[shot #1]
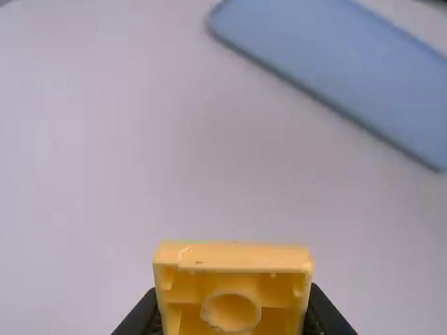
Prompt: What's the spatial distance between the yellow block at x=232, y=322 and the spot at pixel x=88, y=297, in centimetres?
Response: 23.3

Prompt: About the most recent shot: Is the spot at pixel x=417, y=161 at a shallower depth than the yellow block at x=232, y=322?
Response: no

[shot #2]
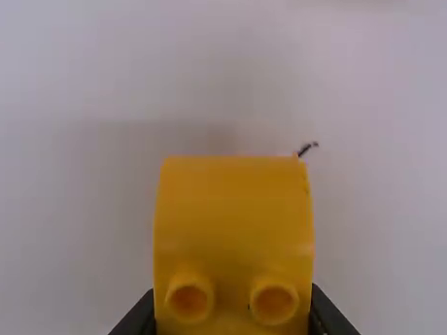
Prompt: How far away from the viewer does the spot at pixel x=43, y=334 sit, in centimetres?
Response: 12.4

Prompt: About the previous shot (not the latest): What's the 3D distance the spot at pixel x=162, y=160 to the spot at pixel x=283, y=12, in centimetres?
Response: 33.3

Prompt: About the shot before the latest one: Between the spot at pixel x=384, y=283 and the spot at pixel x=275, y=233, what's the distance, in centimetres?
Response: 11.9

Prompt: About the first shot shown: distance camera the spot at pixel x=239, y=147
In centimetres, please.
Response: 40.1

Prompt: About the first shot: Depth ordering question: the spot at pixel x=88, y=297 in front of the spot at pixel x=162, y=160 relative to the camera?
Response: yes

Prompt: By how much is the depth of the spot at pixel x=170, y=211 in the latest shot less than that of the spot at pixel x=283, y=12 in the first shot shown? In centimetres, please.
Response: 48.8

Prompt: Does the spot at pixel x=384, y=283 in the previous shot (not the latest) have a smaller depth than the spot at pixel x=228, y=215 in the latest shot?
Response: no

